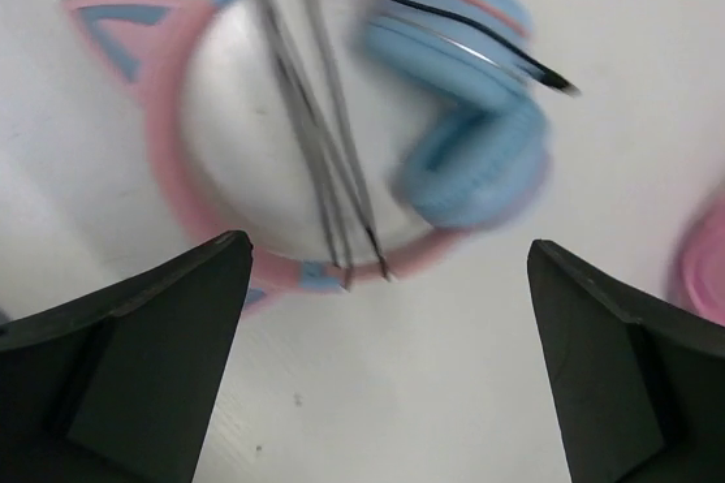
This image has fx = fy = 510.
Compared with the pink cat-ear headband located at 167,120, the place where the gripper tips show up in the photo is lower.
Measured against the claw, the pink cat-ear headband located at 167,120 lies left.
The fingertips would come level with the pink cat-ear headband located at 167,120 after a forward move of 10.8 cm.
